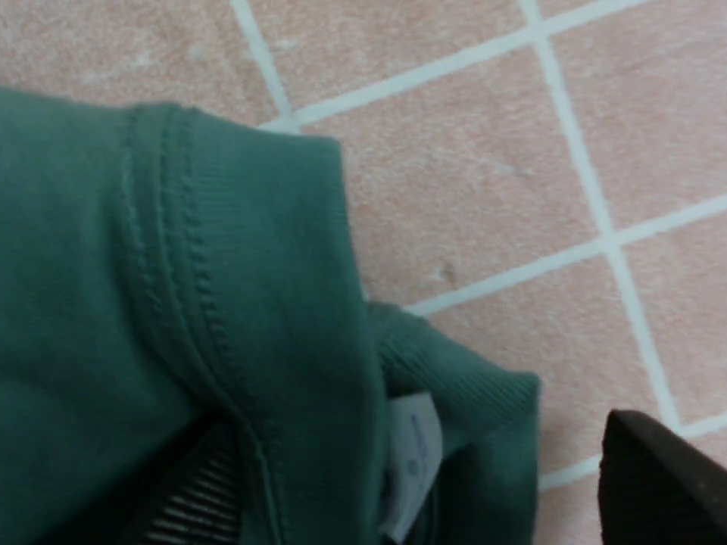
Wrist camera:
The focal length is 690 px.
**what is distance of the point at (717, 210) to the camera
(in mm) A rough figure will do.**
approx. 125 mm

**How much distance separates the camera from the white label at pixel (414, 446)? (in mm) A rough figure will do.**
approx. 107 mm

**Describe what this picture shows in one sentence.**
A close-up of dark green stitched fabric with a small white tag, lying on a pinkish-beige tiled surface with pale grout lines, with dark gripper parts at the bottom edge.

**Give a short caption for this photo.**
Green fabric on tiles

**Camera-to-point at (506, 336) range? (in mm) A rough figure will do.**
approx. 127 mm

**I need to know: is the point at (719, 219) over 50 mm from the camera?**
yes

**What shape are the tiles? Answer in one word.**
Rectangular

